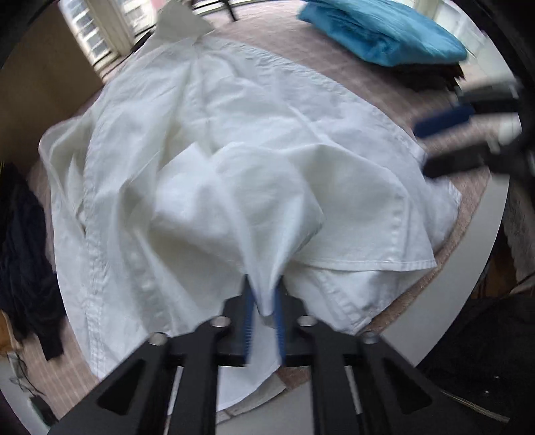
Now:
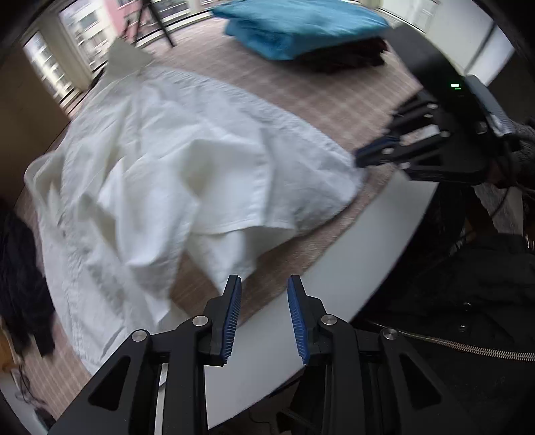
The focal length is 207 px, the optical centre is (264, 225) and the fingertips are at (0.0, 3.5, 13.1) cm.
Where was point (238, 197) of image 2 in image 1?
[370, 233]
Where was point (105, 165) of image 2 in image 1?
[162, 146]
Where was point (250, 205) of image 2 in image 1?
[387, 247]
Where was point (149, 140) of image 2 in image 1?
[225, 124]
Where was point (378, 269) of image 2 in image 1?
[448, 319]
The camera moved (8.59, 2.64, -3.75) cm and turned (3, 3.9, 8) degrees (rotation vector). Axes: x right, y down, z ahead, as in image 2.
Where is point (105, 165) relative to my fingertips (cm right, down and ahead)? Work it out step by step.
Same point in image 1: (162, 146)
Lens distortion: too large to triangulate
Estimated depth ≈ 19.8 cm
Right of the camera ≈ -20.5 cm
Down from the camera ≈ -7.7 cm
From the fingertips = (right, down, depth) - fingertips = (-20.5, -7.7, 19.8) - (0.0, 3.5, 13.1) = (-20.5, -11.2, 6.7) cm
Between the fingers? no
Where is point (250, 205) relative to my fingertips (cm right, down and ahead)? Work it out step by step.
Same point in image 1: (387, 247)
Lens distortion: too large to triangulate
Estimated depth ≈ 16.5 cm
Right of the camera = (x - centre x) · depth / focal length = (250 - 264) · 16.5 / 207 = -1.1 cm
Down from the camera = (y - centre y) · depth / focal length = (205 - 225) · 16.5 / 207 = -1.6 cm
From the fingertips = (right, down, depth) - fingertips = (-1.1, -1.6, 16.5) - (0.0, 3.5, 13.1) = (-1.1, -5.1, 3.4) cm
Between the fingers? no
